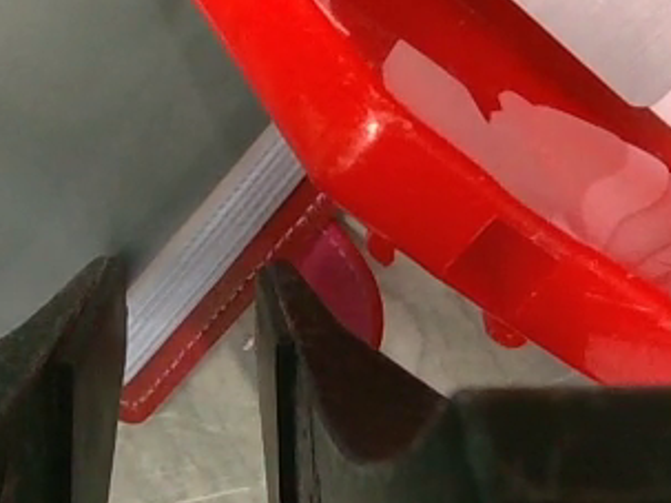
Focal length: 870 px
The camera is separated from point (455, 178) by 0.072 m.
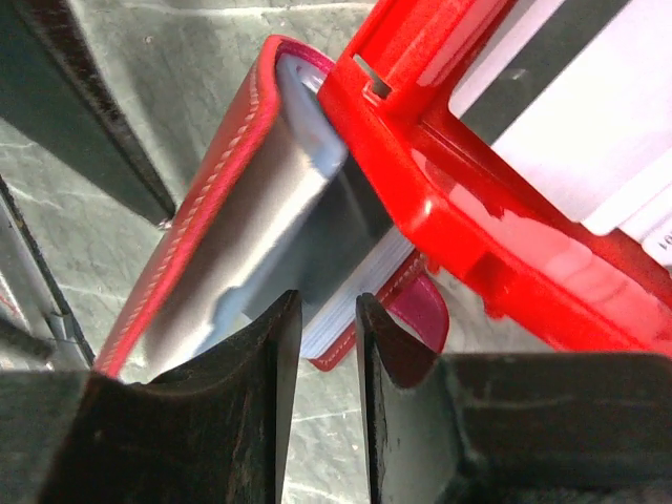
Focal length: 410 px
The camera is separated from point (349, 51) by 0.106 m.
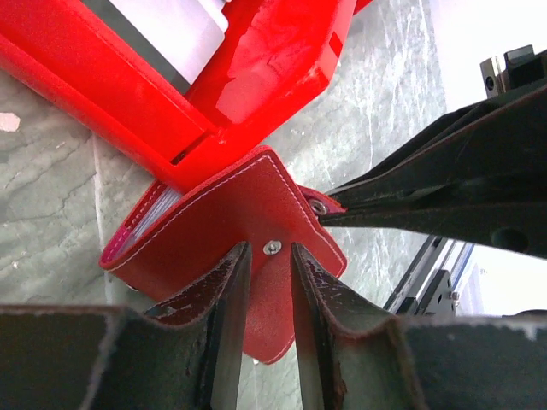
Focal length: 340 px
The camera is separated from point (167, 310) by 0.074 m.
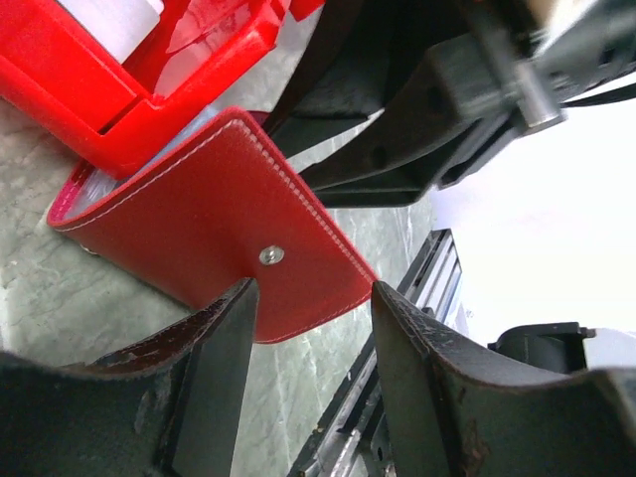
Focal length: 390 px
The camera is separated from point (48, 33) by 0.101 m.
